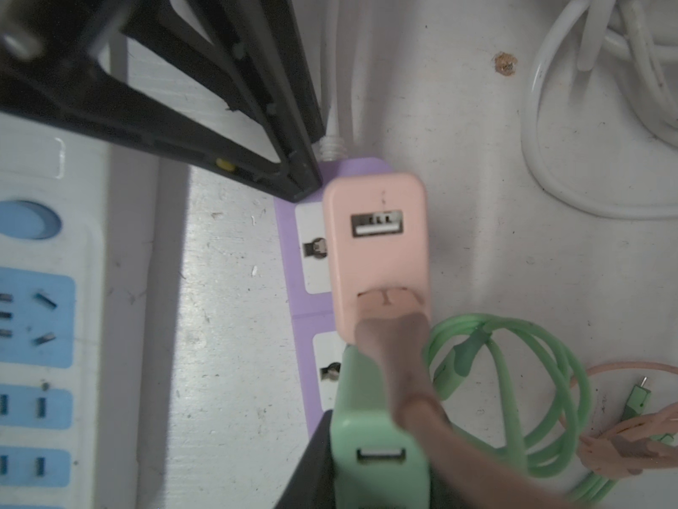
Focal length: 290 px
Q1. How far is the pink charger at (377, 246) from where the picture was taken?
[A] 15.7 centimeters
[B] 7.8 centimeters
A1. [B]

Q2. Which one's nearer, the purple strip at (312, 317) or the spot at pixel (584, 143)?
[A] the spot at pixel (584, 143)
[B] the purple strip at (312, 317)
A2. [B]

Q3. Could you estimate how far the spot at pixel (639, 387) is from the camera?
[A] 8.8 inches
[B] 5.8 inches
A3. [B]

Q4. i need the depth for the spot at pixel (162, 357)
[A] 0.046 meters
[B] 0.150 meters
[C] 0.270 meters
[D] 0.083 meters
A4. [B]

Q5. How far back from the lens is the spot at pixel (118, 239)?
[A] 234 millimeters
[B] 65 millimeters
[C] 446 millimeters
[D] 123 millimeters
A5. [D]

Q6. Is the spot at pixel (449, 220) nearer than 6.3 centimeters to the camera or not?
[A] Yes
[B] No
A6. [B]

